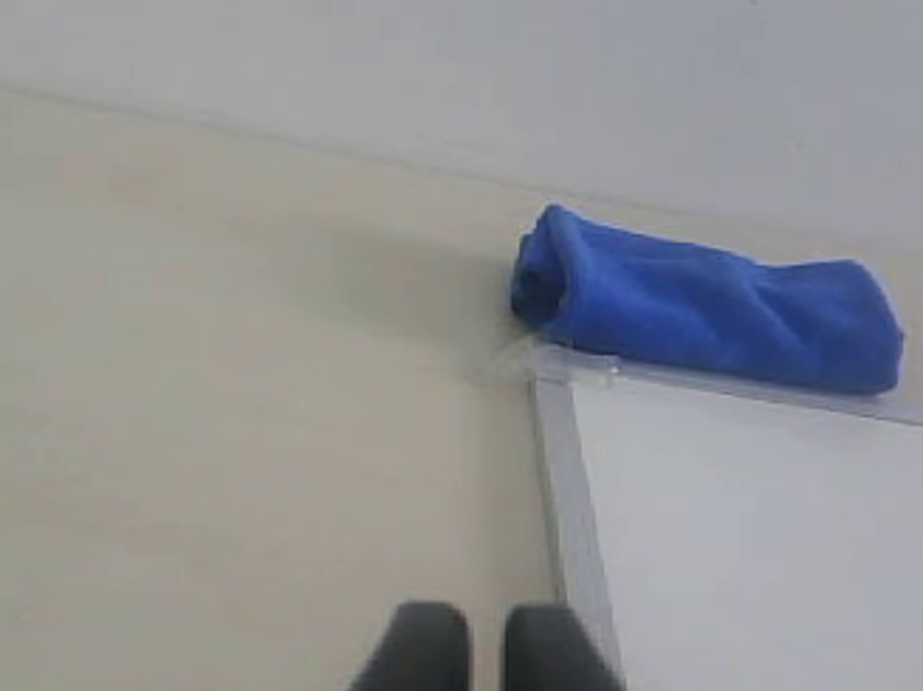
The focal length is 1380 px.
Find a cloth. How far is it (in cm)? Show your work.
Location: (709, 300)
Opposite edges: (516, 269), (901, 343)
Span in pixels = √((901 - 516)² + (343 - 269)²) = 392 px
Actual span ≈ 15.7 cm
Distance from the camera = focal length × actual span / span in pixels = 1380 × 15.7 / 392 = 55.3 cm
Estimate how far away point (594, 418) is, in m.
0.52
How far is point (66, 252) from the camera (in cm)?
52.9
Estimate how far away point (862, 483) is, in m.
0.52
